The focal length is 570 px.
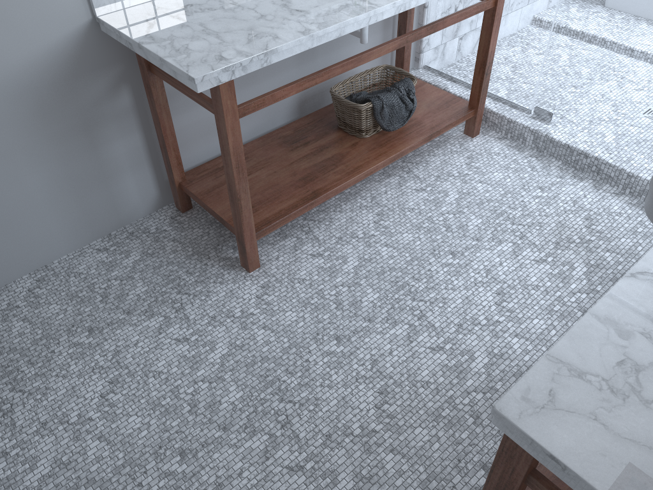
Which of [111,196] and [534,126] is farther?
[534,126]

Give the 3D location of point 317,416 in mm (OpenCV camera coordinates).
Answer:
(-27, 539, 1775)

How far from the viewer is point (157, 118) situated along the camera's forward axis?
2.20 m

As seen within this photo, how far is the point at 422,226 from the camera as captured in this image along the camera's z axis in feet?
7.94

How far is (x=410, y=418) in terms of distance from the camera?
1763 mm

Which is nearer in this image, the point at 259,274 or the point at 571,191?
the point at 259,274

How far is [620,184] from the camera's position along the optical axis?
256 centimetres

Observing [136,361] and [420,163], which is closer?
[136,361]

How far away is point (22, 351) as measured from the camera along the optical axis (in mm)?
1985

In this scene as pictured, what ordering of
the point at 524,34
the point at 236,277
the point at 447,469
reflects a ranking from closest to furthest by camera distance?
the point at 447,469 < the point at 236,277 < the point at 524,34

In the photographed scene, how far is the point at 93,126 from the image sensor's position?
2.13m

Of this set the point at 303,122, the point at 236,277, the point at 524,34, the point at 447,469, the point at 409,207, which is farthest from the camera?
the point at 524,34

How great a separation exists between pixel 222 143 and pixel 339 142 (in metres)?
0.87

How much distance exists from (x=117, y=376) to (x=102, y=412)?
5.4 inches

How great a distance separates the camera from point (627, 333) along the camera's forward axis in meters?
1.04

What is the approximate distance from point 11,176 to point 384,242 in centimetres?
143

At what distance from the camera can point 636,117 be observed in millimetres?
4072

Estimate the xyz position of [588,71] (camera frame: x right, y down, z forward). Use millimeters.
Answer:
(2094, -1387, 4512)

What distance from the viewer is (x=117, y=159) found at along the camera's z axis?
2273mm

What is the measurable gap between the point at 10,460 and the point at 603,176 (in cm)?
259

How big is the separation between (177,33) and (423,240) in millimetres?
1229

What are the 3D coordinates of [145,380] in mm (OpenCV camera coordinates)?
(-605, 452, 1885)

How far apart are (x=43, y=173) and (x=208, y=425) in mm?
1122
